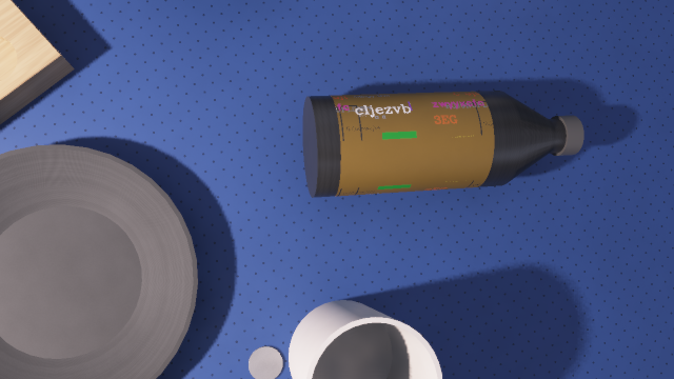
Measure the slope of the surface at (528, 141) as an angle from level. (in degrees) roughly 32°
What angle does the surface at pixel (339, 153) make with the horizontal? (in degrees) roughly 17°
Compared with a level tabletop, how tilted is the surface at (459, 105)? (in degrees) roughly 33°
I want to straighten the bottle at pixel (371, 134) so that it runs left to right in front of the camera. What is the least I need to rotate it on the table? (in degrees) roughly 5°
